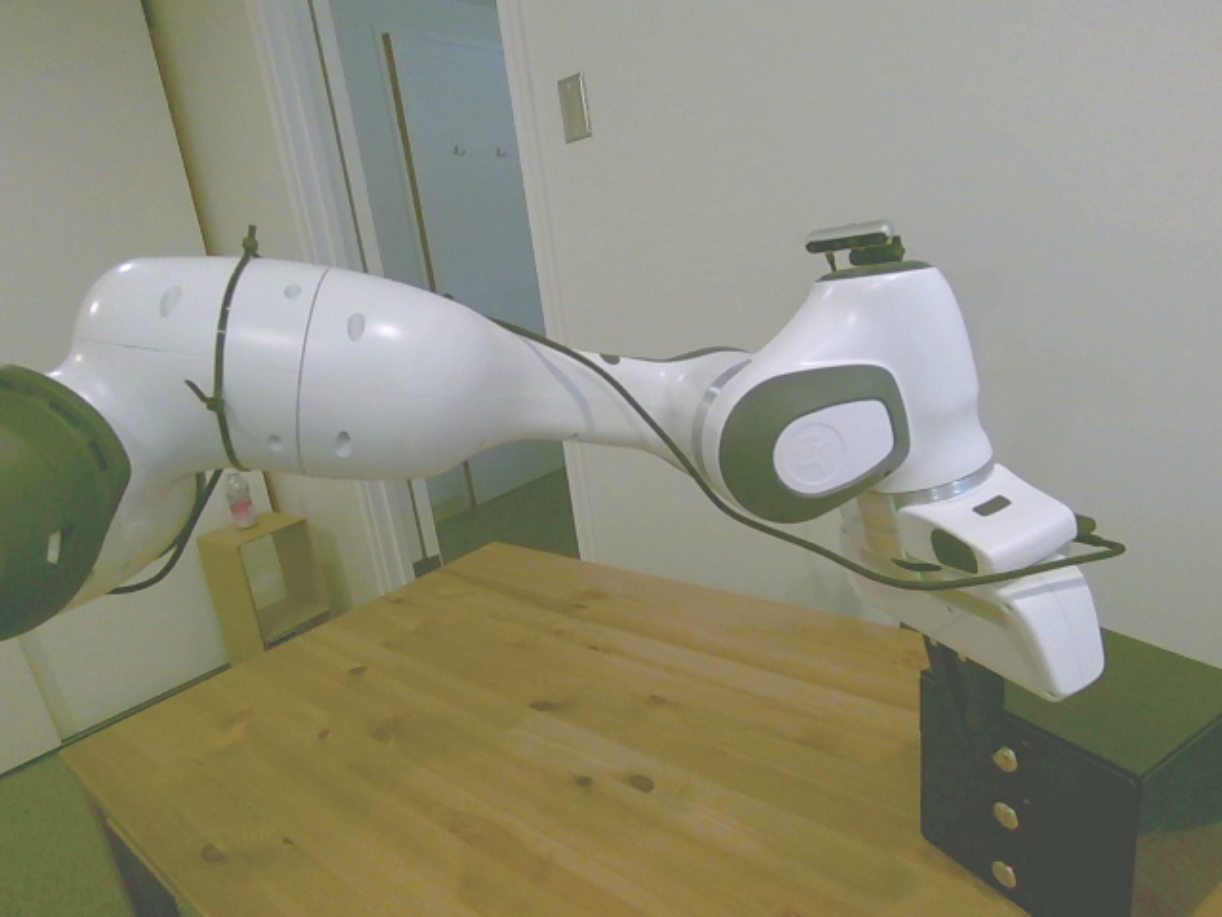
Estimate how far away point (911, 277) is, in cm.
41.4
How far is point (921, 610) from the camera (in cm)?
50.6
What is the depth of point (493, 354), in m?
0.41
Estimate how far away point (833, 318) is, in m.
0.42
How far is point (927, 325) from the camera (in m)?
0.41
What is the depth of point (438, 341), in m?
0.36
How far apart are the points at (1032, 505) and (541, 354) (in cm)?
30.0
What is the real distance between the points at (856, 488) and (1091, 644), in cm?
15.1
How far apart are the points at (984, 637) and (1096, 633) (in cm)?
6.1
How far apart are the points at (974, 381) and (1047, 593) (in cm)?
12.3
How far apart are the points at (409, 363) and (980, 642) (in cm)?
37.1
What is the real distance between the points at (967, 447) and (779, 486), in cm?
12.2
